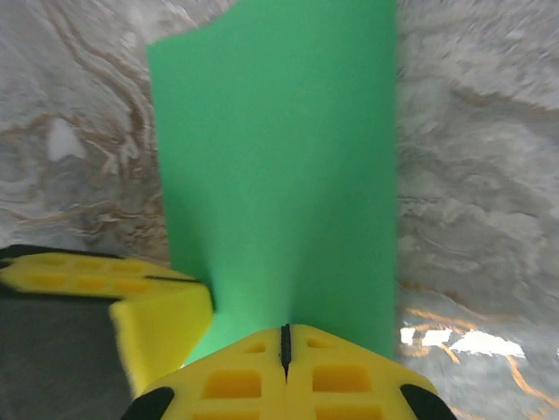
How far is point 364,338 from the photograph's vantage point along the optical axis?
0.118m

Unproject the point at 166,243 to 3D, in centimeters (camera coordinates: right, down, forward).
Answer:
(-4.4, 1.3, 14.1)

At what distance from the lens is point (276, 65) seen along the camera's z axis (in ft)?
0.363

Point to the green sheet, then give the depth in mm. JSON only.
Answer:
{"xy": [280, 170], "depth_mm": 117}

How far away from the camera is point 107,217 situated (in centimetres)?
15.0

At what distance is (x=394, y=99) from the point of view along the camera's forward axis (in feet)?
0.327

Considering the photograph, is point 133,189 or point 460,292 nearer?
point 460,292

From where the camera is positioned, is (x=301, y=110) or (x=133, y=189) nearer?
(x=301, y=110)

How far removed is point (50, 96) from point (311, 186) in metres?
0.117

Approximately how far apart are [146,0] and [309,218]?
0.092 meters

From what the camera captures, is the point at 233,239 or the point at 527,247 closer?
the point at 527,247

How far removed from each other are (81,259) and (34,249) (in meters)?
0.017

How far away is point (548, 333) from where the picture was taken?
9.6 cm

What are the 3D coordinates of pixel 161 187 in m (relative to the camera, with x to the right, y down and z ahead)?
(-0.044, -0.009, 0.136)

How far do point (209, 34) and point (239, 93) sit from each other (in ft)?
0.070

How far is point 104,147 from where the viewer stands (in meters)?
0.143

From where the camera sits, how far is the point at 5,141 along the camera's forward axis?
0.544 ft

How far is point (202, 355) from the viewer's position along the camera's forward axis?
0.477 ft
